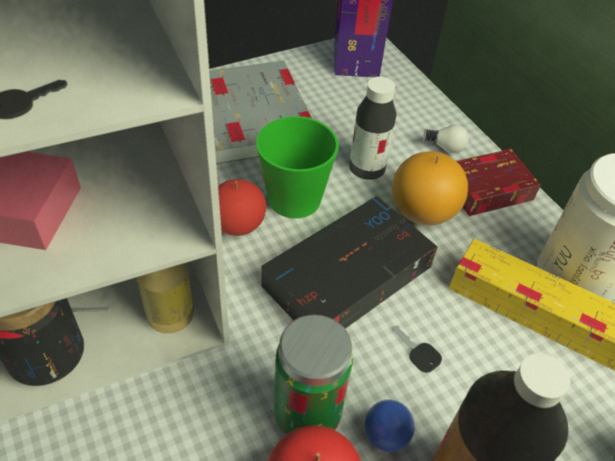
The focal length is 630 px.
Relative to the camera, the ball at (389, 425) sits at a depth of 52 centimeters.
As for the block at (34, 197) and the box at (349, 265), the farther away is the box.
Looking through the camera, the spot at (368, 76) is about 90 centimeters away.
